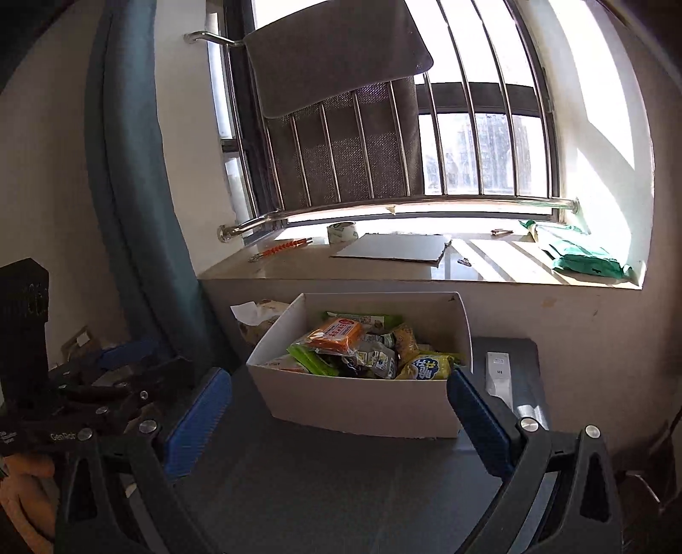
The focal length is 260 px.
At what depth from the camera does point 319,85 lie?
2.283 ft

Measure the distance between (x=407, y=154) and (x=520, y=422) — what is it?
2.891 ft

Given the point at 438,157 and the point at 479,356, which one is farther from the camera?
the point at 438,157

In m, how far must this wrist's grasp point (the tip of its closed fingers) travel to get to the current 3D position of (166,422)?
0.09

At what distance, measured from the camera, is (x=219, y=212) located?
854 millimetres

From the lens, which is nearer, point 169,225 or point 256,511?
point 256,511

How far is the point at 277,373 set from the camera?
31.8 cm

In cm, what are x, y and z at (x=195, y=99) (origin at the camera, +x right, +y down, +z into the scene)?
(-50.0, -69.3, 63.6)

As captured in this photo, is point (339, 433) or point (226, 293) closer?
point (339, 433)

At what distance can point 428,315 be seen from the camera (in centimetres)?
43.8

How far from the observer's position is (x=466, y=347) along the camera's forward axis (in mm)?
303

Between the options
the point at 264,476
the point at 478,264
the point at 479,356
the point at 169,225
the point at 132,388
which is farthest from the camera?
the point at 169,225

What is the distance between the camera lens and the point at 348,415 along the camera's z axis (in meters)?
0.32

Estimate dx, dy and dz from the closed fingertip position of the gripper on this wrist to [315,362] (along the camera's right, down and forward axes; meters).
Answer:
(-0.028, 0.055, 0.216)

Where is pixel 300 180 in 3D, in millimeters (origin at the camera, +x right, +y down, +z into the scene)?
(-139, -446, 948)

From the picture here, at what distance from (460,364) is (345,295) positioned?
9.29 inches

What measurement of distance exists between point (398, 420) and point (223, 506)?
0.27m

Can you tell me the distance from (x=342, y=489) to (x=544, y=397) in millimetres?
338

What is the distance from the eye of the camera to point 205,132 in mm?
725

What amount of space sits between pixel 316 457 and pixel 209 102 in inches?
44.11

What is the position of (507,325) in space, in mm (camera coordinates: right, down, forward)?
(340, 62, 438)

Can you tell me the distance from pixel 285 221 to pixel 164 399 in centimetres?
116.0

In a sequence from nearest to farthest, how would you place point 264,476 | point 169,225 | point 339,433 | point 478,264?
point 264,476, point 339,433, point 478,264, point 169,225

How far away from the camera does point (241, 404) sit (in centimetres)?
42.1

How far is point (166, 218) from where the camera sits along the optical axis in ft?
1.88

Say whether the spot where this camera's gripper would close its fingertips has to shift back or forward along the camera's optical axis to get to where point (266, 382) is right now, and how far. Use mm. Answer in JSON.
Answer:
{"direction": "forward", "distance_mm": 209}

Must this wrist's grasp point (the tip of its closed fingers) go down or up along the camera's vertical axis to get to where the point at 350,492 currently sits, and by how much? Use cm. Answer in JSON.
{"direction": "down", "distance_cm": 20.6}
